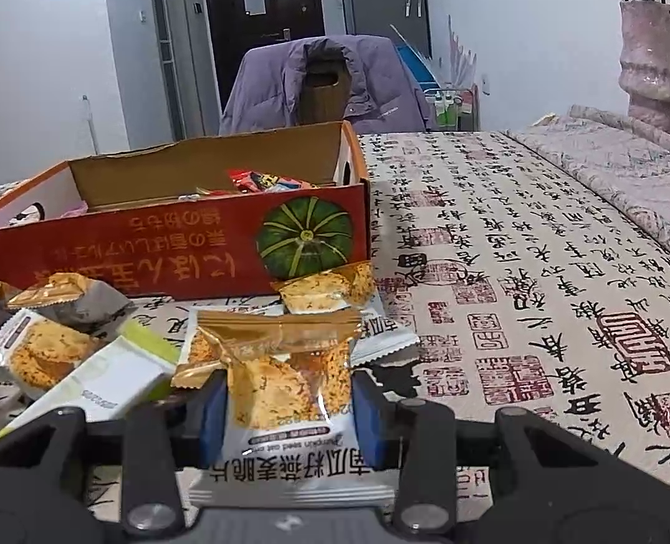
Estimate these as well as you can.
Tell me which of the spot at (576, 432) and the spot at (137, 99) is more distant from the lens.
The spot at (137, 99)
From the camera, how far is the spot at (596, 329)? Use inches.
9 inches
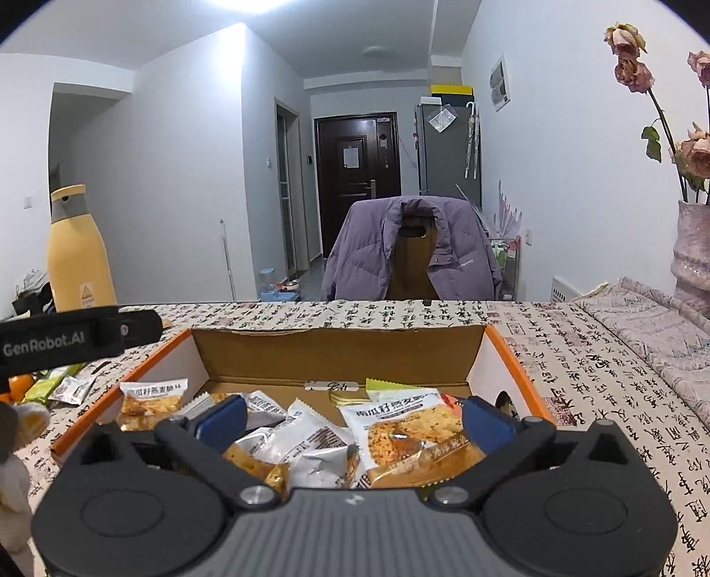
Tell me which of the spot at (278, 401) and the spot at (352, 106) is more distant from the lens.
The spot at (352, 106)
From the camera, how far is the spot at (339, 381)? Use inches.
14 inches
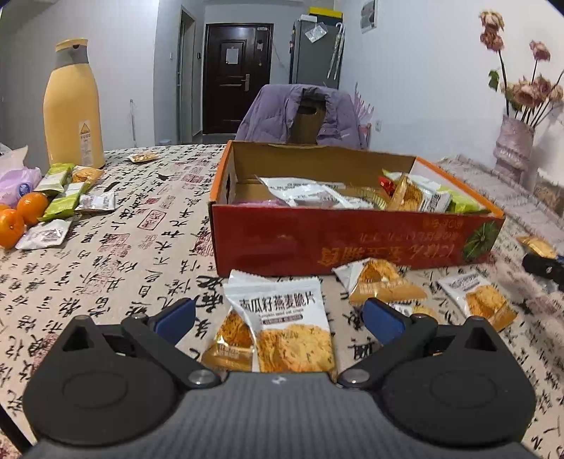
Tell me which of the spot at (138, 97) and the spot at (300, 76) is more distant from the lens.
The spot at (300, 76)
From the camera, how far is the spot at (348, 13)? Use inches.
82 inches
